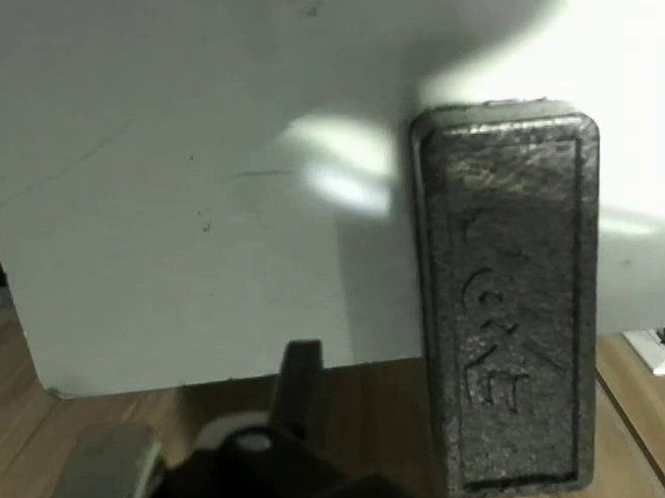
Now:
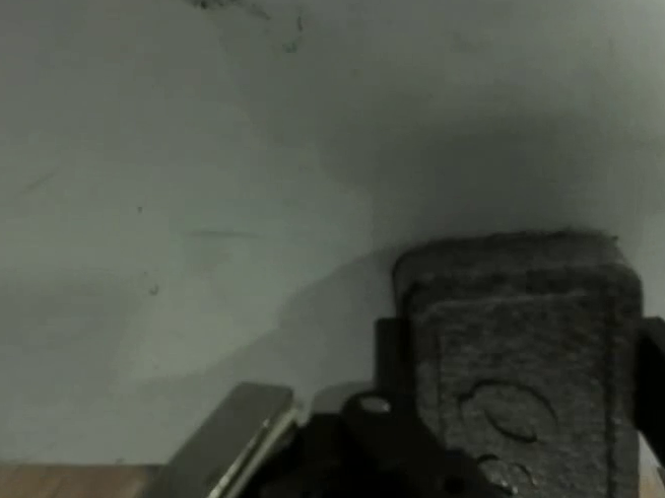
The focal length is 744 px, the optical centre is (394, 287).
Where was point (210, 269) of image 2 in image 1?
[255, 203]
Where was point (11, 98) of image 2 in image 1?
[78, 72]
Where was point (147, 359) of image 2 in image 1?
[204, 286]
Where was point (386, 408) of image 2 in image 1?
on the gripper
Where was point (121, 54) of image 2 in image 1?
[172, 27]
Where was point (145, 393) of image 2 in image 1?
[204, 316]
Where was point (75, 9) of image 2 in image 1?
out of view
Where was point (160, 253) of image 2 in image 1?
[212, 193]
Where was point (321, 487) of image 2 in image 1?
on the gripper
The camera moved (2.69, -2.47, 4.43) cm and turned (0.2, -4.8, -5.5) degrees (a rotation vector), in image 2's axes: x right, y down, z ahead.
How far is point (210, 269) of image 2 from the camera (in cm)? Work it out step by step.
Match in image 1: (255, 203)
Lens distortion: small
Corrected for the turn = (255, 203) rotated by (-0.2, 4.8, 5.5) degrees = (327, 197)
Disparity in x = 327 − 210 = 117 px
Pixels from centre = 327 − 394 = -67 px
Depth = (focal length × move right − pixels from centre × move ahead) ÷ disparity = (744 × 2.69 − (-67) × 4.43) ÷ 117 = (2001.36 − (-296.81)) ÷ 117 = 2298.17 ÷ 117 = 19.6 cm
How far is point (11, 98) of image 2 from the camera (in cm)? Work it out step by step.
Match in image 1: (78, 72)
Lens distortion: small
Corrected for the turn = (78, 72) rotated by (-0.2, 4.8, 5.5) degrees = (170, 56)
Disparity in x = 170 − 11 = 159 px
Pixels from centre = 170 − 394 = -224 px
Depth = (focal length × move right − pixels from centre × move ahead) ÷ disparity = (744 × 2.69 − (-224) × 4.43) ÷ 159 = (2001.36 − (-992.32)) ÷ 159 = 2993.68 ÷ 159 = 18.8 cm
